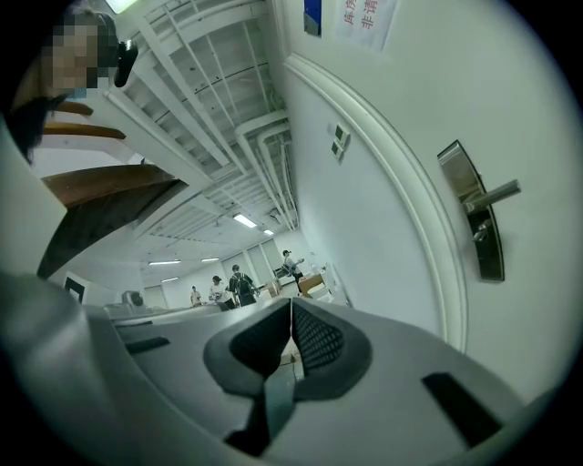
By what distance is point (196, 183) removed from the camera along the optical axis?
1.47 m

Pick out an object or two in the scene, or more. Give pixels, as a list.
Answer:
- small projection [478,236]

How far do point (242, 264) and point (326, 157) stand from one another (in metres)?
3.82

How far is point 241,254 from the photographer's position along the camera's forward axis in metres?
3.98

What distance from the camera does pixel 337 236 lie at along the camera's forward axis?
135.5cm

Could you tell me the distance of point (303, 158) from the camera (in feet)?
4.21

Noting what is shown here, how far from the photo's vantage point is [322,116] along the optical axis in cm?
58.5

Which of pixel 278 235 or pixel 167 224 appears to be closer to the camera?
pixel 167 224

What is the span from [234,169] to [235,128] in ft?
2.54

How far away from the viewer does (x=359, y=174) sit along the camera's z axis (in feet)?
1.88

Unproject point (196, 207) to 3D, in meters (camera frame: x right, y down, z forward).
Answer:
(-1.783, -0.441, 2.234)

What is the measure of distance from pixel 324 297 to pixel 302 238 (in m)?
1.99

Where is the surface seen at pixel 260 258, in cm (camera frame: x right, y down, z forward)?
(-92.6, 80.4, 395.2)

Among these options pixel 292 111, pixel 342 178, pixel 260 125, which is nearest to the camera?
pixel 342 178

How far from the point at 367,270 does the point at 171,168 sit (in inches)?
80.88

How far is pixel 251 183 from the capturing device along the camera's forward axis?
2.38 metres

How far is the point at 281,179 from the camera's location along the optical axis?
2.42 m

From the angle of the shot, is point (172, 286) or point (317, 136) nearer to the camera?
point (317, 136)
